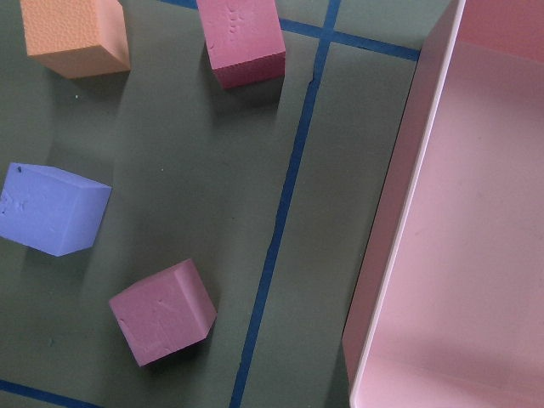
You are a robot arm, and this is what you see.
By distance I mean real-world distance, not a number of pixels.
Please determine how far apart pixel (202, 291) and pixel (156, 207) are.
8.9 cm
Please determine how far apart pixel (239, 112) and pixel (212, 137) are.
3.4 cm
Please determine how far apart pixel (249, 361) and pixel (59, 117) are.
29.2 cm
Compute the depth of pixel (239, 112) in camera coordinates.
36.5 cm
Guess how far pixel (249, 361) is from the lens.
37.2 cm
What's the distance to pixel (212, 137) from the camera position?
36.7 cm
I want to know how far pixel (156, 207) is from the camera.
37.0 cm
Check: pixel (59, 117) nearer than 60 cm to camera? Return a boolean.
true
